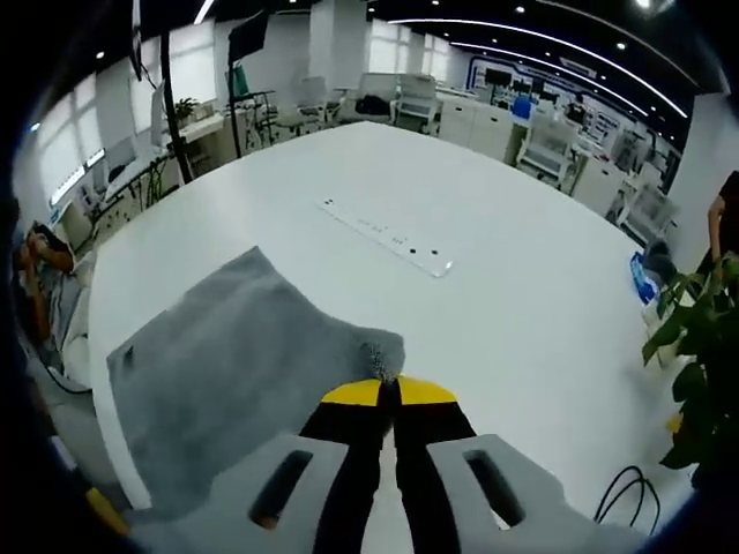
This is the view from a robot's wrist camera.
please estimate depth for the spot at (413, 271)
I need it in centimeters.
33.6 cm
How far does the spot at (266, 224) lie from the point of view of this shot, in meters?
0.401 m
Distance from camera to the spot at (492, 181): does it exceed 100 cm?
no
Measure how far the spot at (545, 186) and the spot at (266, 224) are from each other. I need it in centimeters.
78.9 cm
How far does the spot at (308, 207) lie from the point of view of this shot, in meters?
0.439 m
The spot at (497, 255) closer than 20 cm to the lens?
no
